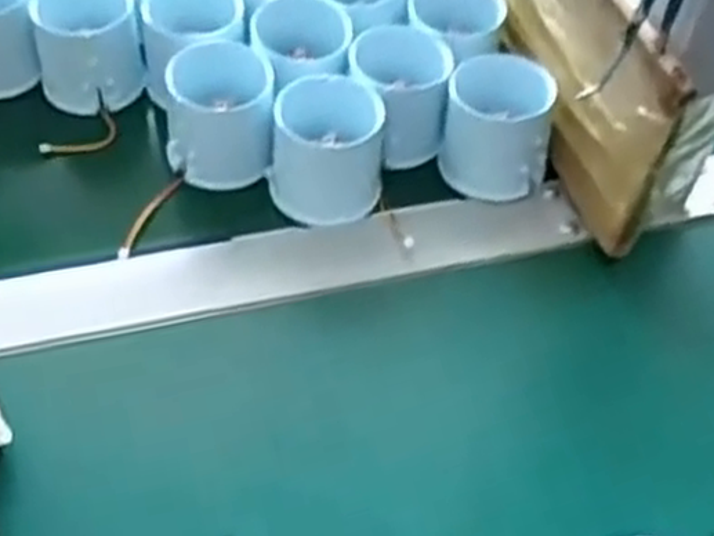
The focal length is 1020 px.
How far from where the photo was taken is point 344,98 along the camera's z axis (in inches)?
19.75

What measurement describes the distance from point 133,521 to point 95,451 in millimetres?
35

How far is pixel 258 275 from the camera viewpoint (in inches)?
19.35

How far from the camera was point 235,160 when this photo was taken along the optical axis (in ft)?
1.667

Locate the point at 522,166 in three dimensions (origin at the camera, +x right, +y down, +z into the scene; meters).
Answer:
(0.082, -0.050, 0.508)

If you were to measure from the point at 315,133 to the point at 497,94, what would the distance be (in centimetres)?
9.4

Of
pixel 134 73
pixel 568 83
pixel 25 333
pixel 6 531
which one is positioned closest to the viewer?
pixel 6 531

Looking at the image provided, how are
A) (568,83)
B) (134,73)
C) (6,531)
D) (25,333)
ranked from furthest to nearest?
(134,73) → (568,83) → (25,333) → (6,531)

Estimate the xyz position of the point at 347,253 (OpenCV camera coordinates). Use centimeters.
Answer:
(-0.5, -0.7, 49.9)

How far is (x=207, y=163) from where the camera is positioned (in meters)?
0.508

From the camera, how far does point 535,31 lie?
0.526 meters

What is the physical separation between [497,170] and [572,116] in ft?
0.145

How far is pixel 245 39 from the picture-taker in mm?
532

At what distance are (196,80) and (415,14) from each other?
125 mm

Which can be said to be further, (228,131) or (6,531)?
(228,131)

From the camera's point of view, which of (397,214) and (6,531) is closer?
(6,531)

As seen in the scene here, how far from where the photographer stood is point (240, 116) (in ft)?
1.633

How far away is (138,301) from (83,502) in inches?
4.24

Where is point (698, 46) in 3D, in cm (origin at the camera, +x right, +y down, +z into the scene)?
(13.9, -9.0, 41.8)

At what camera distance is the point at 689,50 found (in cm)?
42.0

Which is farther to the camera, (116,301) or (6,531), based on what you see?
(116,301)

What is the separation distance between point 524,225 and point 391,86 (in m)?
0.098

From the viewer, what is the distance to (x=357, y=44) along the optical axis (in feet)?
1.732
